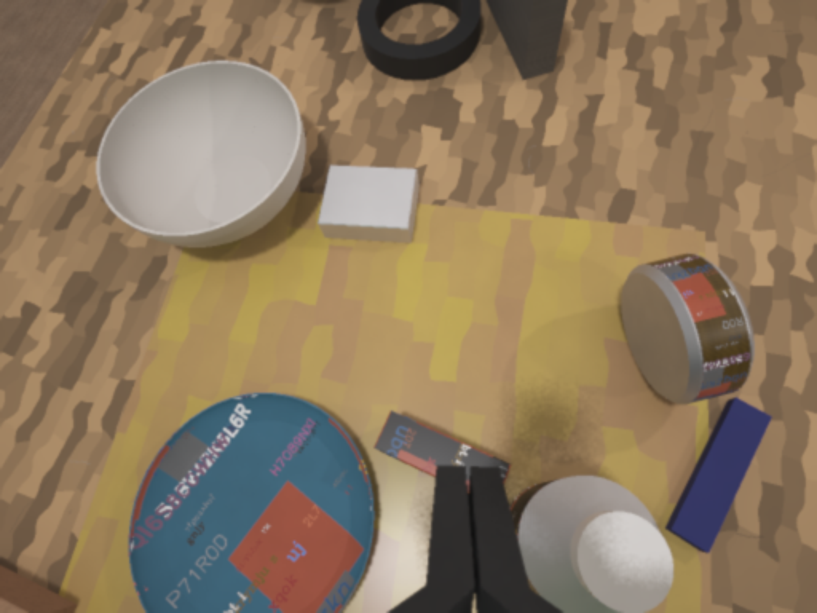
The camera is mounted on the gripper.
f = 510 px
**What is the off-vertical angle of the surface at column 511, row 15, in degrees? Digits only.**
0

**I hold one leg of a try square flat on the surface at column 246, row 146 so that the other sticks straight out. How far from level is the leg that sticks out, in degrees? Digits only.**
59

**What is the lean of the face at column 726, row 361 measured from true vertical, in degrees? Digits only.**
46

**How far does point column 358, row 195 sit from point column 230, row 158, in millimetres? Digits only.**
131

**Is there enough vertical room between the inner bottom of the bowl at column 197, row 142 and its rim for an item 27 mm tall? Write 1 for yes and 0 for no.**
1

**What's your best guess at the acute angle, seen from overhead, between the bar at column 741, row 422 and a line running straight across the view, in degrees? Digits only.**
56

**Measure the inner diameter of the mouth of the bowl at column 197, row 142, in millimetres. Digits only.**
148

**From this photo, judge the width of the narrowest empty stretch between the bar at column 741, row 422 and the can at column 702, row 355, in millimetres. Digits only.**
18

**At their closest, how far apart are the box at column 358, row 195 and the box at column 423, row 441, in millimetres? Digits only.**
132

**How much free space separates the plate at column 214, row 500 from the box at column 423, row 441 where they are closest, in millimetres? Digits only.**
11

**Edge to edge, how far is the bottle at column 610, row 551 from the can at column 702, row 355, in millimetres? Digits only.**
73

